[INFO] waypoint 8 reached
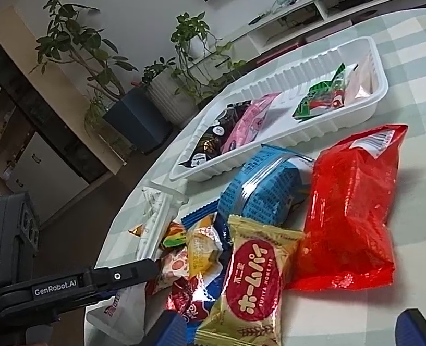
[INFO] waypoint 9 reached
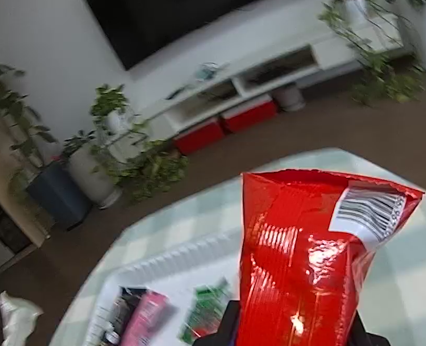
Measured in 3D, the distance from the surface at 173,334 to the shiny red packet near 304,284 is 33.1 centimeters.
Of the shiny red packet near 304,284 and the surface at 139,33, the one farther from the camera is the surface at 139,33.
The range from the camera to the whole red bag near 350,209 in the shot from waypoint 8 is 16.2 centimeters.
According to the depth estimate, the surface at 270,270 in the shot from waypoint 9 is 8.9 centimeters from the camera.
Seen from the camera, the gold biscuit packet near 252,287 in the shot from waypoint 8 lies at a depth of 17.8 centimeters.
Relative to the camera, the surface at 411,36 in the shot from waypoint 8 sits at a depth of 37.6 centimeters.
